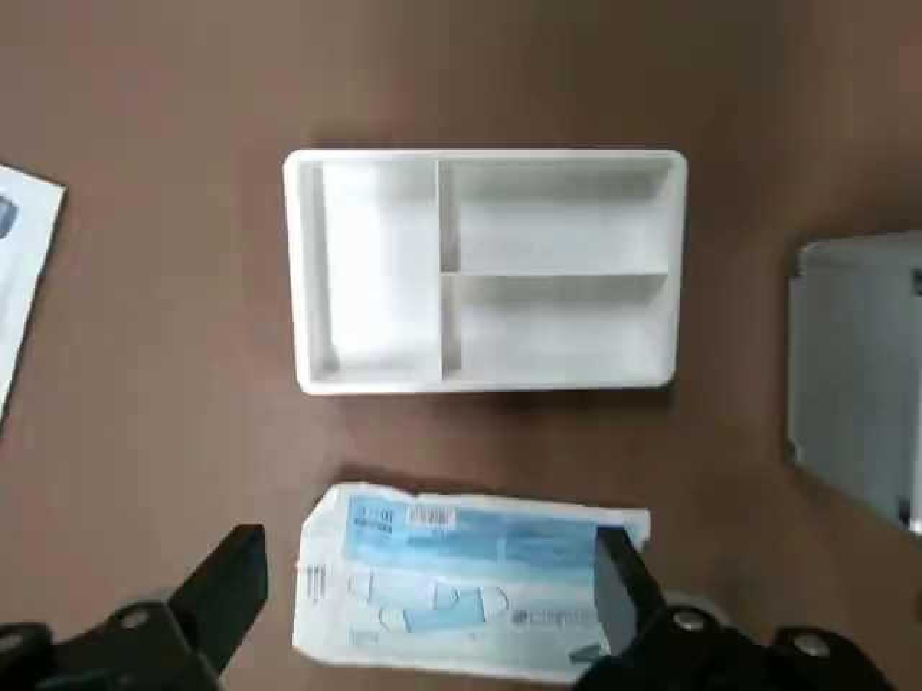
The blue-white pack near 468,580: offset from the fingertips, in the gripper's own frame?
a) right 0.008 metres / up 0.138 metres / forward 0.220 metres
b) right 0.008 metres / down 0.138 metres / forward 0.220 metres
b
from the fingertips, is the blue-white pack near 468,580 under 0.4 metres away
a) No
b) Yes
b
